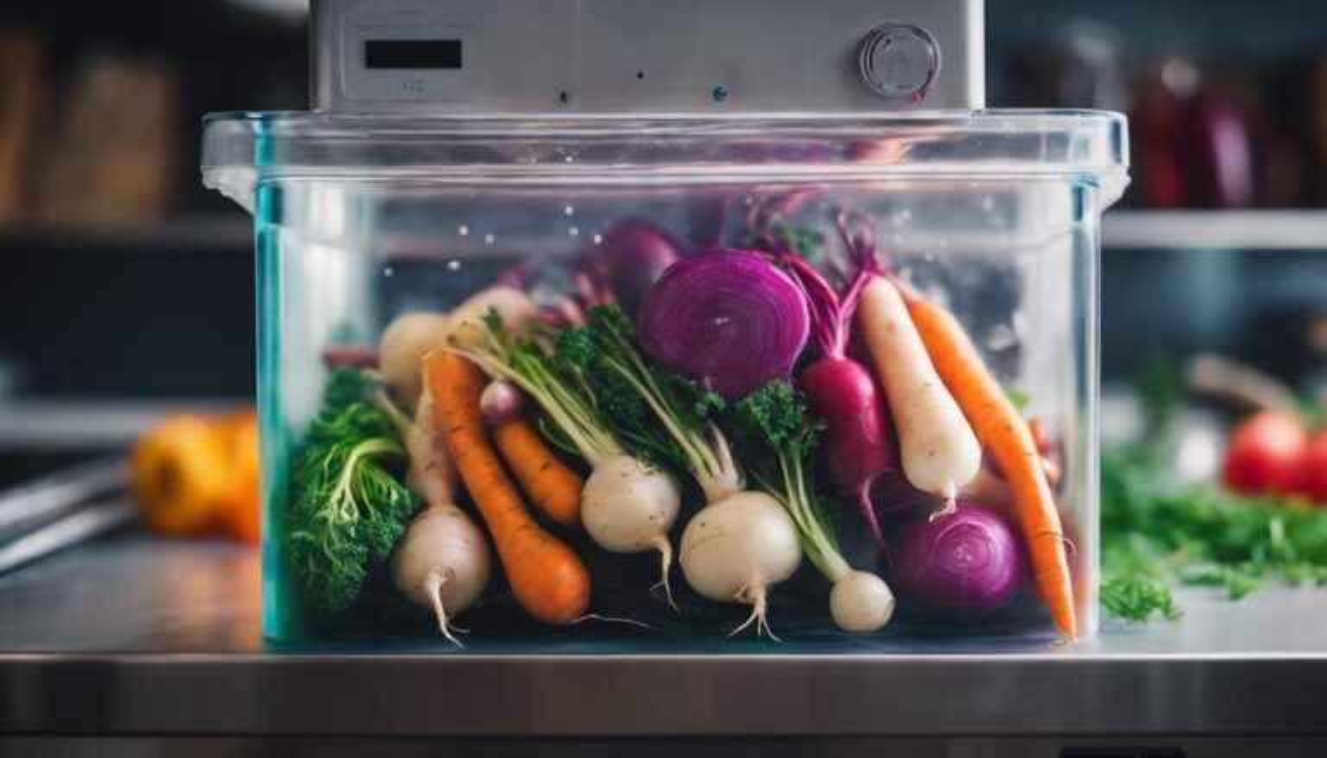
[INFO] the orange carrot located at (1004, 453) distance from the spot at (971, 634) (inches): 3.4
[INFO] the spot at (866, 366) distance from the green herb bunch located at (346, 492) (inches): 10.0
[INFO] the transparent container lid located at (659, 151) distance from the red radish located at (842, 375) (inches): 5.4
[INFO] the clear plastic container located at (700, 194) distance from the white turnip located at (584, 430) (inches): 5.1
